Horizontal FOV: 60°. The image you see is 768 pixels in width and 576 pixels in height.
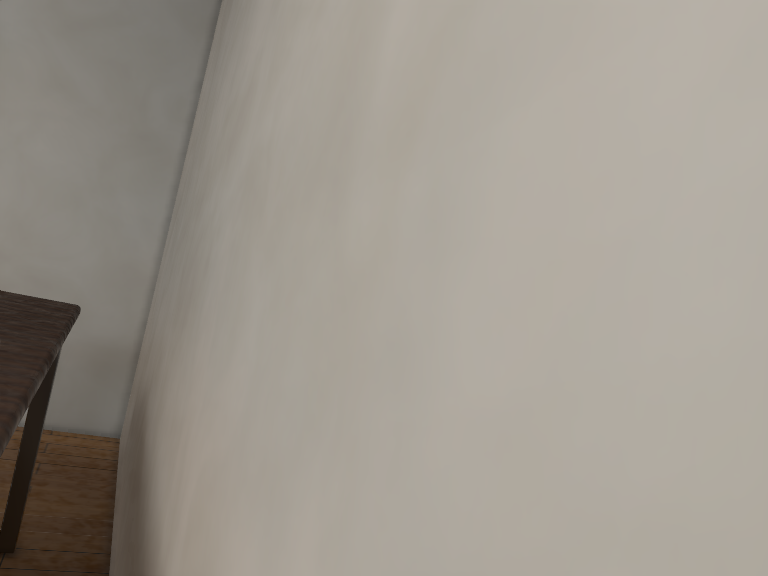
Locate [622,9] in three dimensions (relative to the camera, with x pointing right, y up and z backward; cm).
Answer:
(9.2, 10.7, -25.5)

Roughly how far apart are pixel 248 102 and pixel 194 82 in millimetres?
2012

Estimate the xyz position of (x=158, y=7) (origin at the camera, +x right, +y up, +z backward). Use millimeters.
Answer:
(-1033, 1285, -3025)

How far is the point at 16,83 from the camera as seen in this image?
2.864 meters

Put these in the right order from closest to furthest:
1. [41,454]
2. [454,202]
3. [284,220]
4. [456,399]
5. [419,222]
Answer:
1. [456,399]
2. [454,202]
3. [419,222]
4. [284,220]
5. [41,454]

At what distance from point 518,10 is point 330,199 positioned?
0.285 metres

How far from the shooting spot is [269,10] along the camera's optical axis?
51.41 inches

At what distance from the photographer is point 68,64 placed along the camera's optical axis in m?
2.925

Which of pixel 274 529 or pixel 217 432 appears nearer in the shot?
pixel 274 529

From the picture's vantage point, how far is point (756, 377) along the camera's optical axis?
0.170 m

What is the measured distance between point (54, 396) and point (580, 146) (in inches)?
128.84

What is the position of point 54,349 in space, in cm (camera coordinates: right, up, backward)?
(-72.2, -13.5, -144.6)

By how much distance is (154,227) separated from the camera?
3.126 m

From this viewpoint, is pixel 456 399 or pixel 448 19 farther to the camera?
pixel 448 19

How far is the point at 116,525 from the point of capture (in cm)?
215.9

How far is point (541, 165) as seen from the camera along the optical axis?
0.930 ft

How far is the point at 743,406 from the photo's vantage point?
171 mm

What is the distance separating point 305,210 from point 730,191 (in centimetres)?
51.0

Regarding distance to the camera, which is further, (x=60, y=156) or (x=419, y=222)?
(x=60, y=156)

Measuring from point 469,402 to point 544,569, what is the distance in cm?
8.4

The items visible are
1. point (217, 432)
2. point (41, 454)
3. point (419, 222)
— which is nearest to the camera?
point (419, 222)

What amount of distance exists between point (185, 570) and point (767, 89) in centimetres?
86.7

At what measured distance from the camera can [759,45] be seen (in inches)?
7.53
